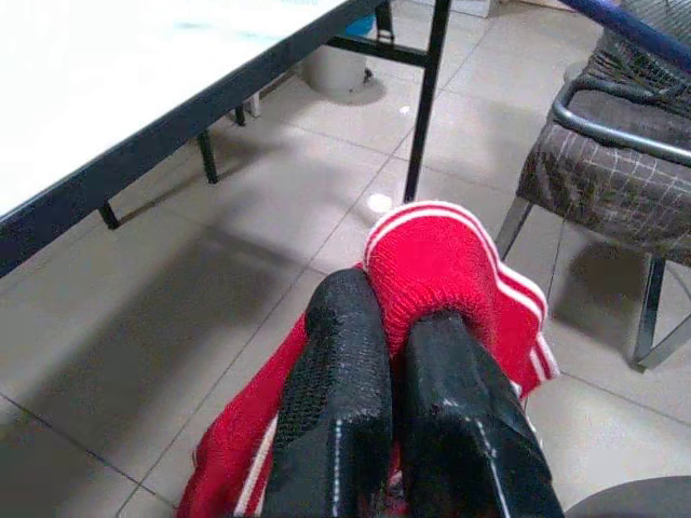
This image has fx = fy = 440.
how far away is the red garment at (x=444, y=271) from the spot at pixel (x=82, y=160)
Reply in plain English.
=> Approximately 14.1 centimetres.
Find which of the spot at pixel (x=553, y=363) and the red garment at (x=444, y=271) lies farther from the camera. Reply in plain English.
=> The spot at pixel (x=553, y=363) is the more distant one.
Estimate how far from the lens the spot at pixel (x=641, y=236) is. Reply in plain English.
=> 74.8 centimetres or so.
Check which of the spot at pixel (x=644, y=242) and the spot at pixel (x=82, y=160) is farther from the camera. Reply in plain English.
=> That would be the spot at pixel (x=644, y=242).
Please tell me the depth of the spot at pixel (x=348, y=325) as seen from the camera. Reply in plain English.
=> About 7.2 centimetres from the camera.
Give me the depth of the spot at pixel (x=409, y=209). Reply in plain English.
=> The camera is 8.7 centimetres from the spot at pixel (x=409, y=209).
